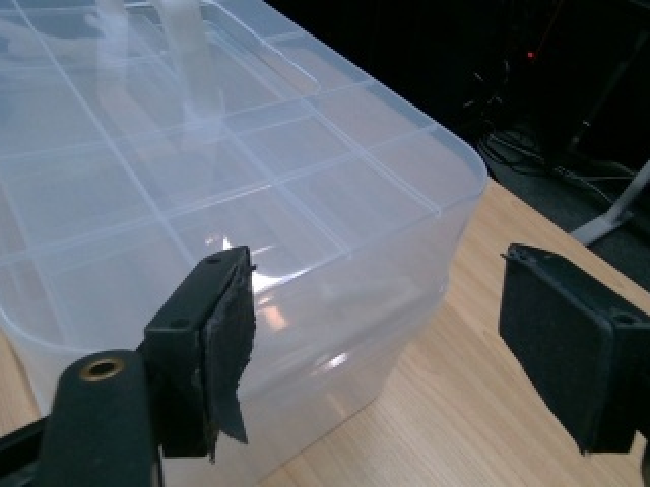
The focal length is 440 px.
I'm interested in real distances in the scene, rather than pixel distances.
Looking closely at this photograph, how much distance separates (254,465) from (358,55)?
5.152 ft

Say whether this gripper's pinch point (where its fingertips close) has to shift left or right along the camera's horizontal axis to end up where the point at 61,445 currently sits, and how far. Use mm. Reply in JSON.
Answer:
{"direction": "left", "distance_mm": 43}

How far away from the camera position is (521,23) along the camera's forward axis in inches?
65.33

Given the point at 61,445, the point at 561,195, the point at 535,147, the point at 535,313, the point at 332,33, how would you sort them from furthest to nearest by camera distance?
the point at 535,147, the point at 561,195, the point at 332,33, the point at 535,313, the point at 61,445

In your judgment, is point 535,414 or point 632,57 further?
point 632,57

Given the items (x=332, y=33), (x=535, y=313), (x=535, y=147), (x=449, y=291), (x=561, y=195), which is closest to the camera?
(x=535, y=313)

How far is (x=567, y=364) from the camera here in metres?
0.076

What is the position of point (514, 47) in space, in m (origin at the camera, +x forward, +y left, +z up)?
(1.694, -0.744, 0.768)

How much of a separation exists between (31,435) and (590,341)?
0.082 metres

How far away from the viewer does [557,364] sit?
3.09 inches

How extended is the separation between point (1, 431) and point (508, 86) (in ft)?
6.459

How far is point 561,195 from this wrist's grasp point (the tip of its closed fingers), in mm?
1794

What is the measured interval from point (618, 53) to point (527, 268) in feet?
6.028

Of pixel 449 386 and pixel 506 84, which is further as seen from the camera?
pixel 506 84

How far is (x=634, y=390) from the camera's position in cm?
6.6

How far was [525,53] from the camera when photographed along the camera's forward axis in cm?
179.3

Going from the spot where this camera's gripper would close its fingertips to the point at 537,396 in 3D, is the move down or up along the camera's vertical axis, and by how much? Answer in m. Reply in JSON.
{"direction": "down", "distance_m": 0.105}

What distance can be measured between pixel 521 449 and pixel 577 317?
10.25 inches

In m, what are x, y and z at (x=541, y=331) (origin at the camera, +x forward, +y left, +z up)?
(0.084, -0.042, -0.017)

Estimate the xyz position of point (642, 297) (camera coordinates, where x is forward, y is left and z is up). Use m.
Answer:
(0.401, -0.298, -0.050)

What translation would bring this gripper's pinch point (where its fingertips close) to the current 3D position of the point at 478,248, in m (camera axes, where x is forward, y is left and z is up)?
(0.306, -0.134, 0.002)

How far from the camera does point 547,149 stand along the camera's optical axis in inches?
68.59

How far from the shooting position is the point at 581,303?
0.235 feet

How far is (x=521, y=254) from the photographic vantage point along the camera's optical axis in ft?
0.300

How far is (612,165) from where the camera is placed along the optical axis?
179.3 centimetres

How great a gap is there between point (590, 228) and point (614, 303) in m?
1.666

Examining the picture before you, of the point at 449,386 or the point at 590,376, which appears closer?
the point at 590,376
